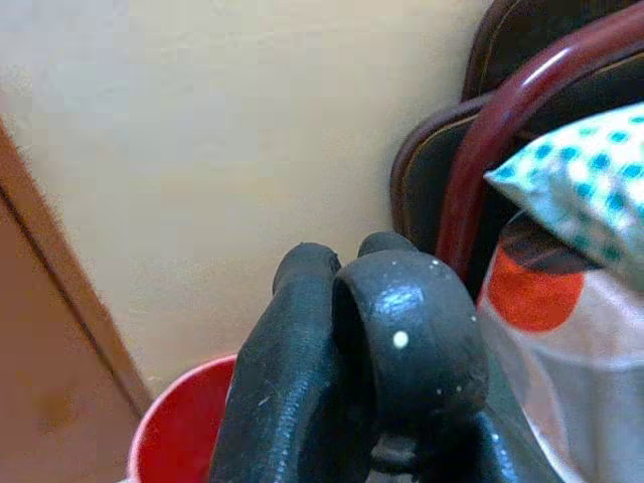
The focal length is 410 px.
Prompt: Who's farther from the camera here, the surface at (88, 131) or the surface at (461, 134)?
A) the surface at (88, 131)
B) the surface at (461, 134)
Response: B) the surface at (461, 134)

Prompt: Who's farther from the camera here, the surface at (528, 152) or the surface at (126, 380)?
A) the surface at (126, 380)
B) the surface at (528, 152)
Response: A) the surface at (126, 380)

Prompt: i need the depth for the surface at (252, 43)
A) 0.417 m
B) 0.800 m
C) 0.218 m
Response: A) 0.417 m

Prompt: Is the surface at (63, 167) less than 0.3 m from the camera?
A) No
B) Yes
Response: A) No

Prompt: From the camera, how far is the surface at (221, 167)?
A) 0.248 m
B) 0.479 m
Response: B) 0.479 m

